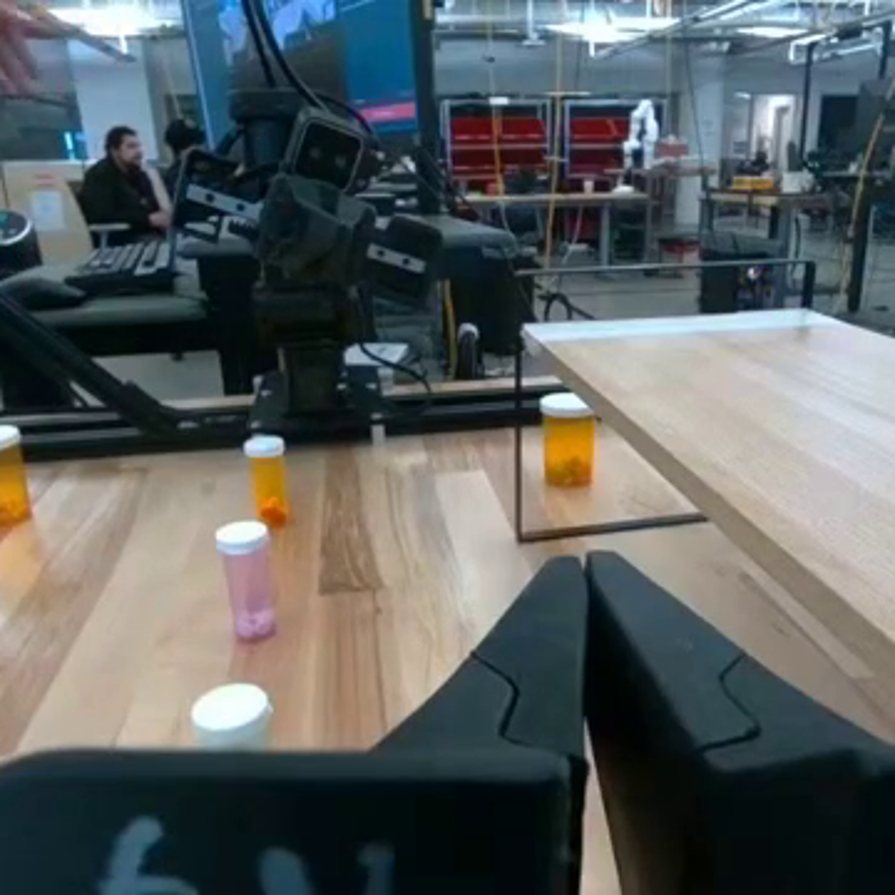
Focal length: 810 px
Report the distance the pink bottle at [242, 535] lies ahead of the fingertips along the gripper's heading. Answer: Approx. 28.4 cm.
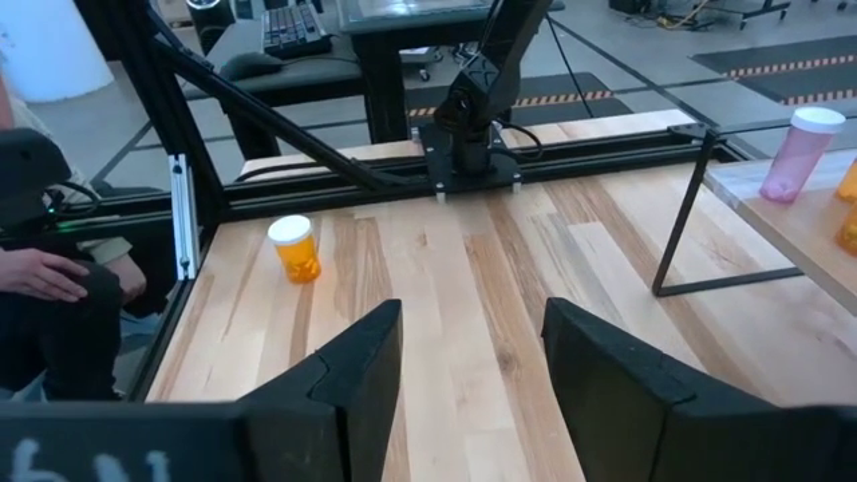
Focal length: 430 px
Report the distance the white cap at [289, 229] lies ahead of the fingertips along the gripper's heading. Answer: Approx. 34.2 cm.
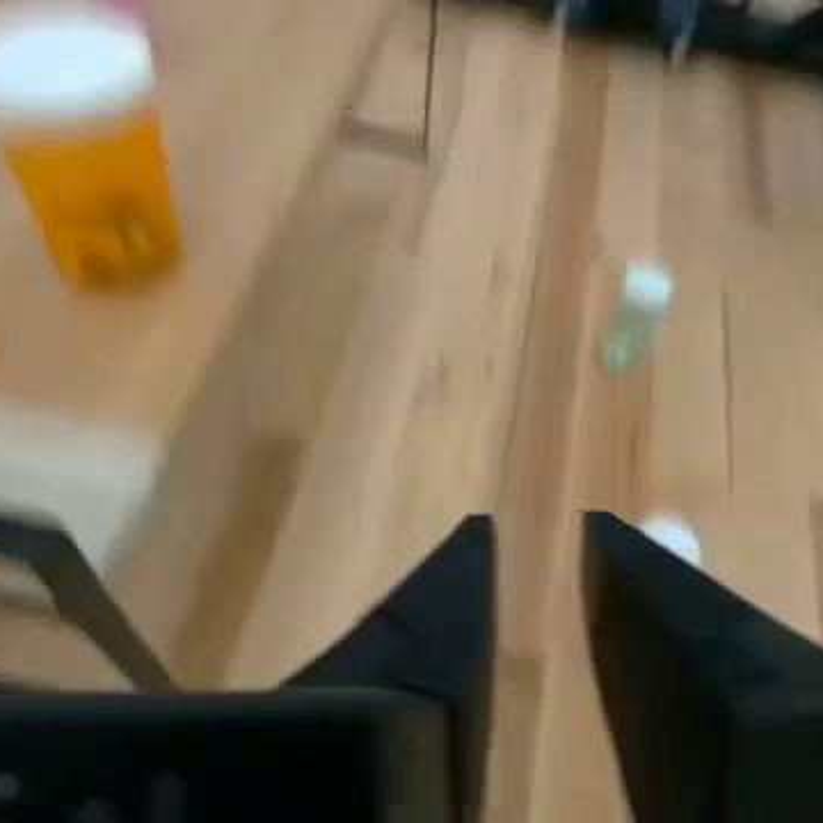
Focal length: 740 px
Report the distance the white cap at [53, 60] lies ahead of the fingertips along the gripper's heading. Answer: Approx. 10.9 cm.
